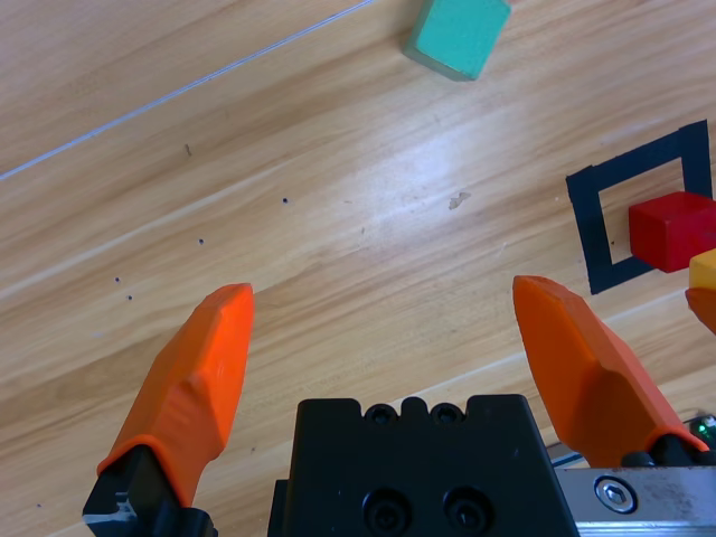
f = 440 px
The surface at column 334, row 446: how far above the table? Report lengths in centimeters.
~24.7 centimetres
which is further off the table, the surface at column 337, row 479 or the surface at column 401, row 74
the surface at column 337, row 479
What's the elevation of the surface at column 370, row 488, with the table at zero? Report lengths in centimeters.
~25.5 centimetres
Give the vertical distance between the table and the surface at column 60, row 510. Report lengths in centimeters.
~0.0 centimetres
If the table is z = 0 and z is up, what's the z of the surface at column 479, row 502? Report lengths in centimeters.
~25.7 centimetres
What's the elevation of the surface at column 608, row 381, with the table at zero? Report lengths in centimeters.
~22.9 centimetres
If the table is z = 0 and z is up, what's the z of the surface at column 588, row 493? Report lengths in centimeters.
~25.5 centimetres
